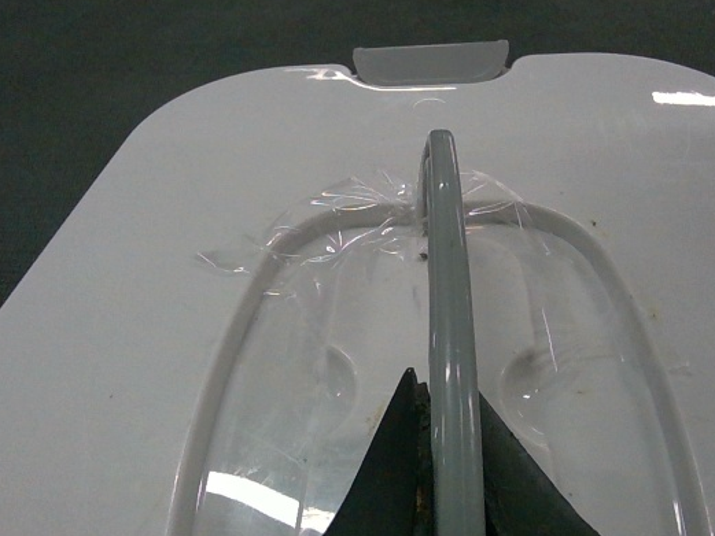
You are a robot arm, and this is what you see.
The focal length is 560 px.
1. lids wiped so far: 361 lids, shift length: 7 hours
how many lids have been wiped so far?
361 lids
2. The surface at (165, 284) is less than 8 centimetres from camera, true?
No
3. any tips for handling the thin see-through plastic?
pinch a loose edge and pull it gently so it doesn't tear.
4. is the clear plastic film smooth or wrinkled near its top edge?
it's wrinkled and bunched up there.
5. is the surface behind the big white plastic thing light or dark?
dark
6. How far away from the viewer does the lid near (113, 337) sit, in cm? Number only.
14.1
